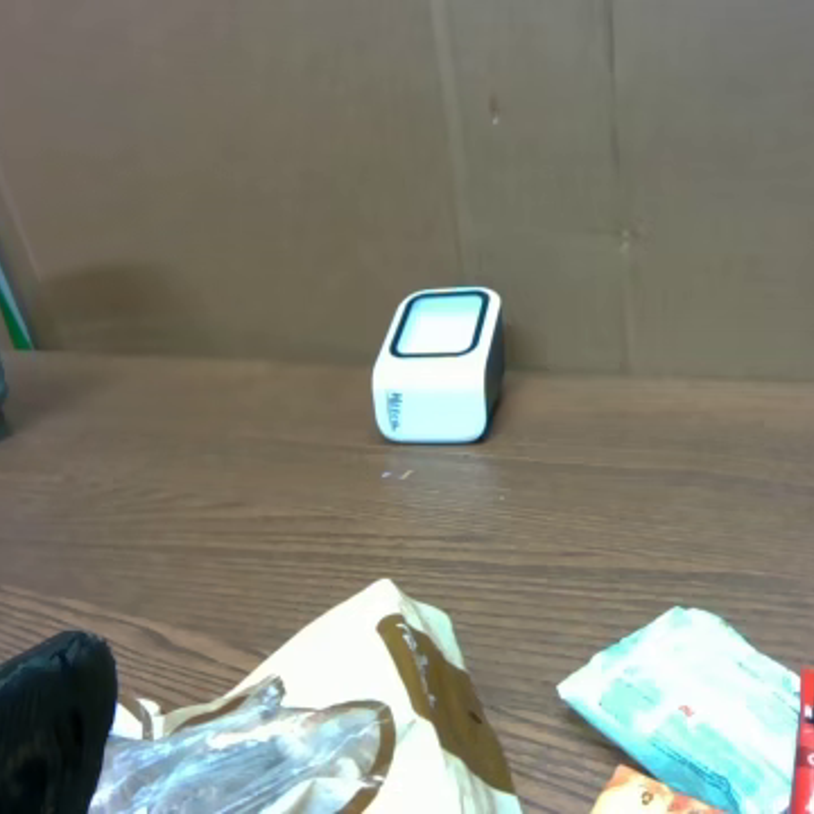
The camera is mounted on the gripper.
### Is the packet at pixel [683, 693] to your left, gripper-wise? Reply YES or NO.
NO

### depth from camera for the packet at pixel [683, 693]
about 291 mm

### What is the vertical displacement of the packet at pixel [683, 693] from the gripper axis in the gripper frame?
154 mm down

